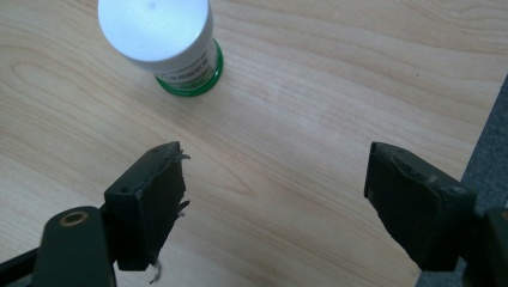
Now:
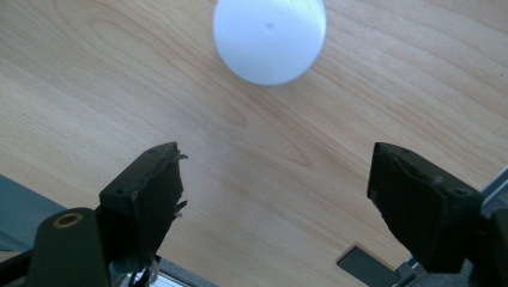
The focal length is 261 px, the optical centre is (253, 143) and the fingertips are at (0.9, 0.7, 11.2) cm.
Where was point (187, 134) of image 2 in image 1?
[109, 172]
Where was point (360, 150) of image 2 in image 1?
[304, 167]
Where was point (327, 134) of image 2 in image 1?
[264, 153]
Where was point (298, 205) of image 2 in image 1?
[246, 248]
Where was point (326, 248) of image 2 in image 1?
out of view
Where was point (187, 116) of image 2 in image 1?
[108, 150]
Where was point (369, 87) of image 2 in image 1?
[297, 99]
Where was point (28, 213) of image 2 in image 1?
out of view
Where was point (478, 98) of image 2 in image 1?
[406, 98]
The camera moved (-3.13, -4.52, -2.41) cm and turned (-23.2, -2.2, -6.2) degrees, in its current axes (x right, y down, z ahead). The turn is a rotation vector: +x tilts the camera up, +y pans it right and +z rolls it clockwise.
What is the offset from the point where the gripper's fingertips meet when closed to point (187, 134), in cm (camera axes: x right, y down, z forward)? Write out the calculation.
Match in image 1: (109, 172)
Lens distortion: small
Without the rotation = (109, 172) rotated by (23.2, 2.2, 6.2) degrees = (119, 48)
Shift in y = 48 - 134 = -86 px
Pixels from centre = 48 - 143 = -95 px
Depth = (focal length × move down - pixels from centre × move ahead) / shift = (261 × (-4.52) - (-95) × (-2.41)) / (-86) = (-1179.72 - 228.95) / (-86) = -1408.67 / (-86) = 16.4 cm
Right of the camera = (x - centre x) × depth / focal length = (187 - 253) × 16.4 / 261 = -4.1 cm
Down from the camera = (y - centre y) × depth / focal length = (134 - 143) × 16.4 / 261 = -0.6 cm
Offset = (right, down, depth) - fingertips = (-4.1, -0.6, 16.4) - (0.9, 0.7, 11.2) = (-5.0, -1.3, 5.2) cm
Between the fingers? no
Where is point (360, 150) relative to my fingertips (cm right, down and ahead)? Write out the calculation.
Match in image 1: (304, 167)
Lens distortion: small
Without the rotation = (304, 167) rotated by (23.2, 2.2, 6.2) degrees = (320, 65)
Shift in y = 65 - 150 = -85 px
Pixels from centre = 65 - 143 = -78 px
Depth = (focal length × move down - pixels from centre × move ahead) / shift = (261 × (-4.52) - (-78) × (-2.41)) / (-85) = (-1179.72 - 187.98) / (-85) = -1367.7 / (-85) = 16.1 cm
Right of the camera = (x - centre x) × depth / focal length = (360 - 253) × 16.1 / 261 = 6.6 cm
Down from the camera = (y - centre y) × depth / focal length = (150 - 143) × 16.1 / 261 = 0.4 cm
Offset = (right, down, depth) - fingertips = (6.6, 0.4, 16.1) - (0.9, 0.7, 11.2) = (5.7, -0.3, 4.9) cm
Between the fingers? no
